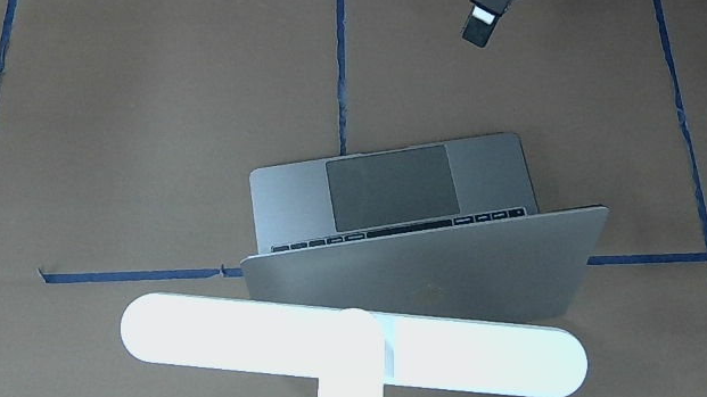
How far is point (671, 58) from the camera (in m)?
0.965
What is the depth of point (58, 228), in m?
0.842
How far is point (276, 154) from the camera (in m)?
0.886
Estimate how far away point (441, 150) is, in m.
0.887
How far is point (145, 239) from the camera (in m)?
0.844
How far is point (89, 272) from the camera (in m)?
0.819
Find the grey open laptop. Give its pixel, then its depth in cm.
(461, 234), 64.1 cm
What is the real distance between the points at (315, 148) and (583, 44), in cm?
35.5
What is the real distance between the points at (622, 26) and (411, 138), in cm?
30.8
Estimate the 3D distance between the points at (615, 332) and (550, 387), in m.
0.383
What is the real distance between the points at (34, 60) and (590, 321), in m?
0.696
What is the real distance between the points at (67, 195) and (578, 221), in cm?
54.7
